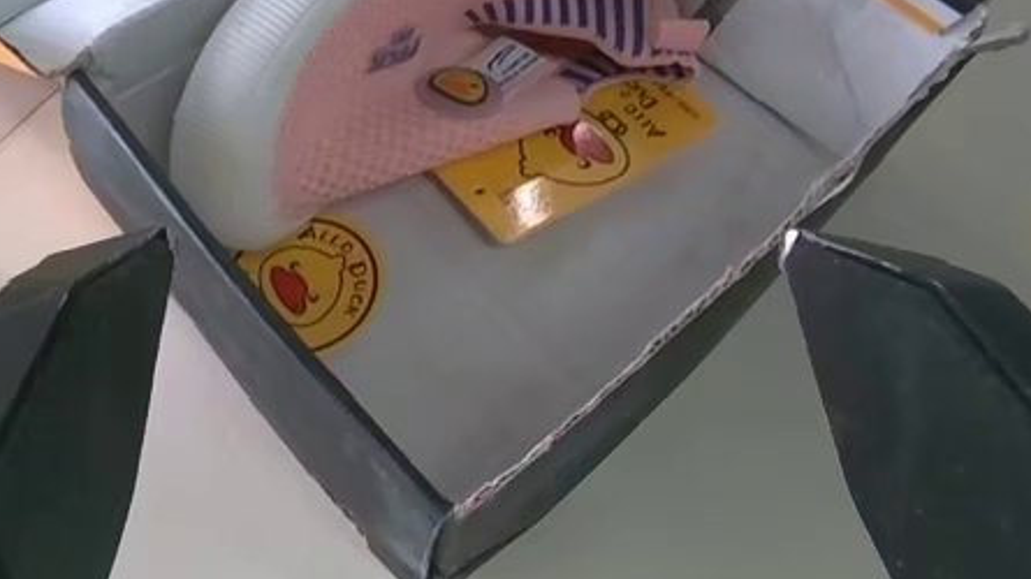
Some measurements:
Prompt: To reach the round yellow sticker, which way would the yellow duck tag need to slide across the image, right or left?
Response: left

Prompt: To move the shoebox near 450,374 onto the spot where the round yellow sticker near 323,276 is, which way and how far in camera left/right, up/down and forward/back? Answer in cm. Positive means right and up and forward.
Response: (-3.4, 2.4, 1.3)

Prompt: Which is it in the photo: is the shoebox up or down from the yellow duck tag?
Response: down

